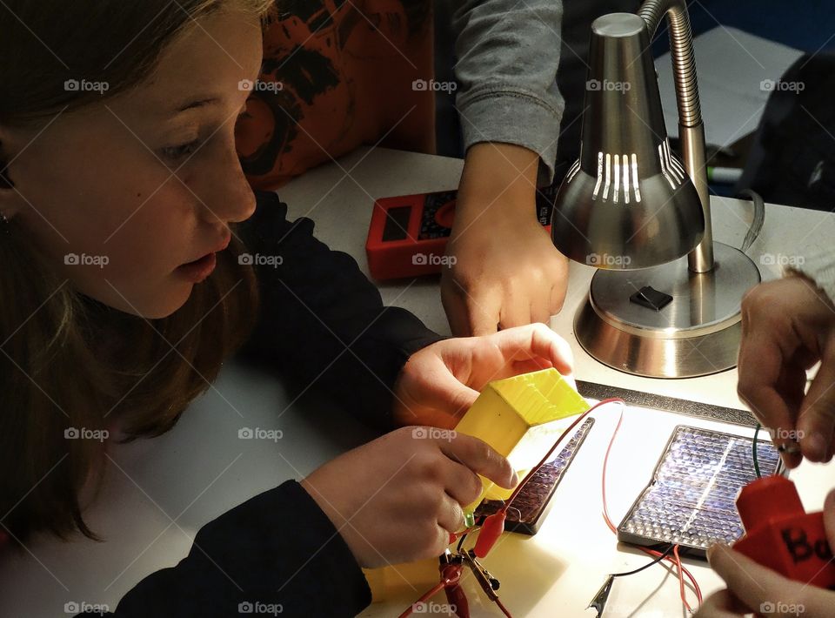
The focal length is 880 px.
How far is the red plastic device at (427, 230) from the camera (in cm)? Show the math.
Edges: (365, 243), (549, 222)
Physical size ~ 25.8 cm
Apparent size = sqrt((549 - 365)**2 + (243 - 222)**2) = 185 px
Depth = focal length * physical size / apparent size = 880 * 25.8 / 185 = 122.7 cm
